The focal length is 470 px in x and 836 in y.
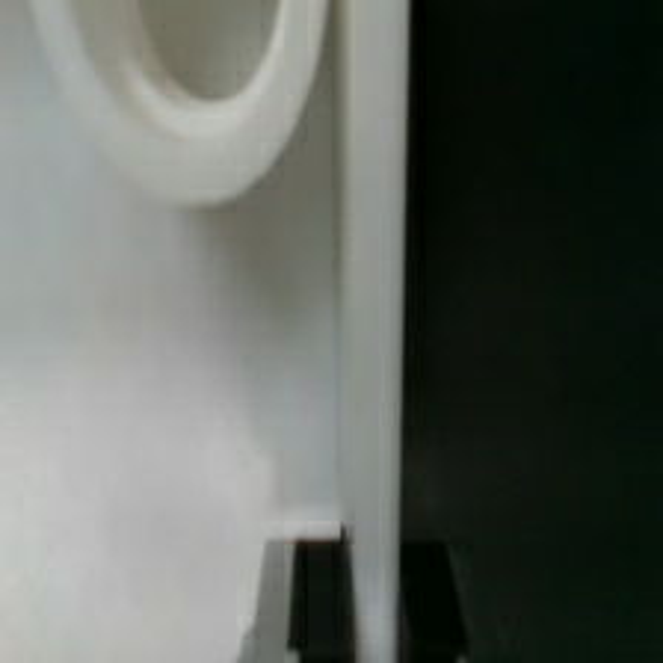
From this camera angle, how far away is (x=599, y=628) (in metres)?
0.129

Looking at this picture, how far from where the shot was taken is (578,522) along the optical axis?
12.2cm
